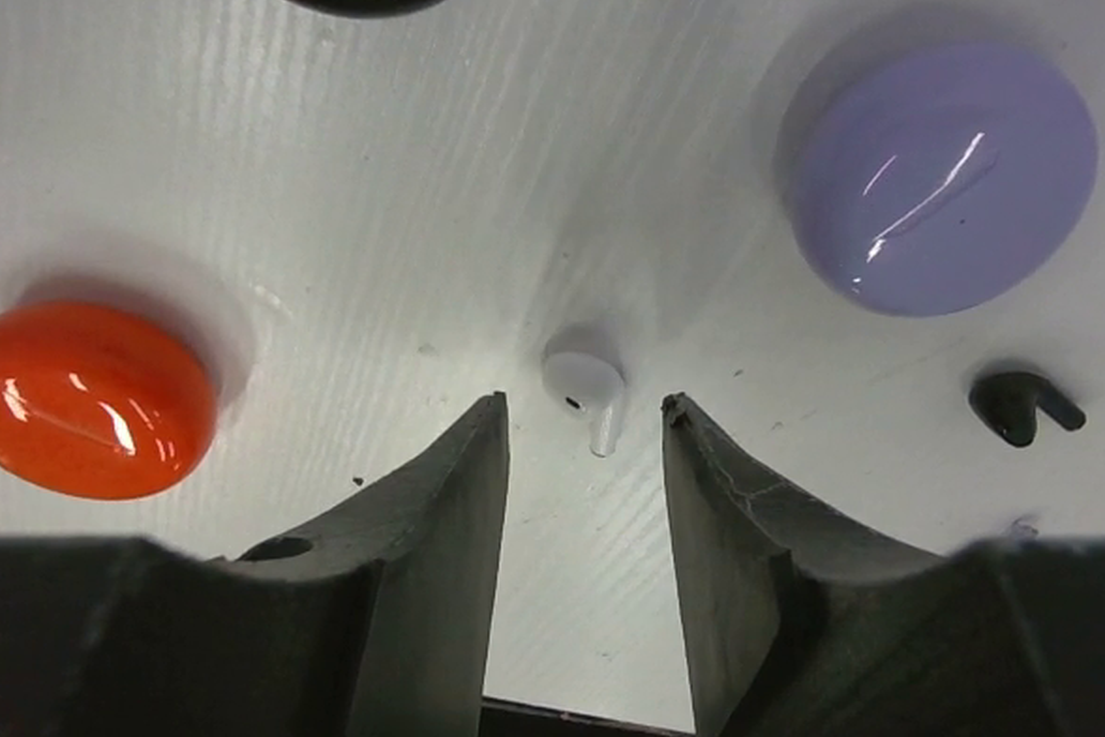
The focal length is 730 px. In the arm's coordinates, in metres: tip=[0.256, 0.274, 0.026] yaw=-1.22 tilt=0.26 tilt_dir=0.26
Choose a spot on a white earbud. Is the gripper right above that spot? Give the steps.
White earbud: pixel (588, 389)
Going straight down, the gripper lands at: (584, 362)
Error right in the picture ≈ 0.001 m
Error up in the picture ≈ -0.007 m
Picture right, in the arm's axes = (cos(yaw), sin(yaw)) = (cos(-1.22), sin(-1.22)) = (0.344, -0.939)
Picture up, in the arm's axes = (-sin(yaw), cos(yaw)) = (0.939, 0.344)
Move = error right × picture right + error up × picture up = 0.001 × (0.344, -0.939) + (-0.007) × (0.939, 0.344) = (-0.006, -0.003) m
New position = tip + move = (0.256, 0.274) + (-0.006, -0.003) = (0.250, 0.271) m
Distance to move = √((-0.006)² + (-0.003)²) = 0.007 m
Lined up (within 0.02 m)? 0.007 < 0.02, so yes
